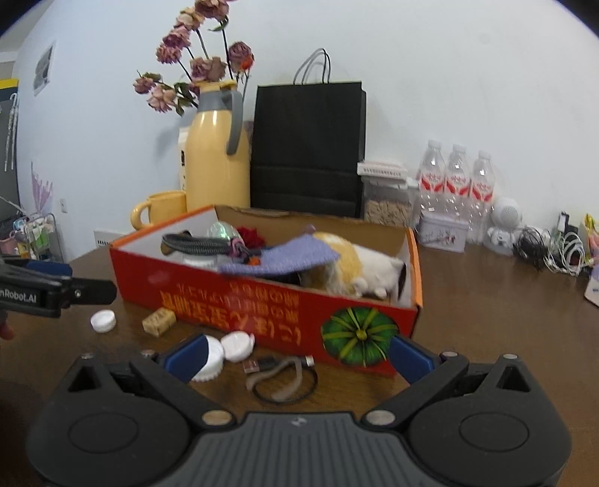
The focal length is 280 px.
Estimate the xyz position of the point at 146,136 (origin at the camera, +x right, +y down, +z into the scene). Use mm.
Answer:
(-555, -482, 812)

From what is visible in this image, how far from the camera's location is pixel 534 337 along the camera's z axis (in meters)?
0.25

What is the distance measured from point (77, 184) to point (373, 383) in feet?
5.16

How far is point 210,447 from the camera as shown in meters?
0.04

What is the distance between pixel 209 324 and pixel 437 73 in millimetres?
706

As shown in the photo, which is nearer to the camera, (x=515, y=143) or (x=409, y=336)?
(x=409, y=336)

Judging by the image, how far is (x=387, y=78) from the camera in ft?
1.74

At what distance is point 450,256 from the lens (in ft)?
1.59

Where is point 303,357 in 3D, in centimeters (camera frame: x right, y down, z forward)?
(0.3, 7.4, 23.0)

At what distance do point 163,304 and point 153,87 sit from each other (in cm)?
67.9

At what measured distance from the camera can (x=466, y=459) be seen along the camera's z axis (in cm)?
3.7

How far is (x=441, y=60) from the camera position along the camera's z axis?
462 mm

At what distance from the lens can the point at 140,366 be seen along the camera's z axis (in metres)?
0.07

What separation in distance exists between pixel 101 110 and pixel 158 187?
0.54m

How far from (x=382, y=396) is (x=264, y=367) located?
96mm

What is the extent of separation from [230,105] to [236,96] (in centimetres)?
4.9

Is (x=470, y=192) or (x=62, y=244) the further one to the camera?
(x=62, y=244)

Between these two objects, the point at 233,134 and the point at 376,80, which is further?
the point at 376,80

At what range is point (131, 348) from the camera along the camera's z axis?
0.737 ft

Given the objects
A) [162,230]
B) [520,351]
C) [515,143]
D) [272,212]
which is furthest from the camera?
[515,143]

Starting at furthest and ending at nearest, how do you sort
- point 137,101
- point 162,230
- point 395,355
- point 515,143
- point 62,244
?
point 62,244
point 137,101
point 515,143
point 162,230
point 395,355

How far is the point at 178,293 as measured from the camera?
252 millimetres

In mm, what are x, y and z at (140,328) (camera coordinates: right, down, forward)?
(-168, 61, 254)
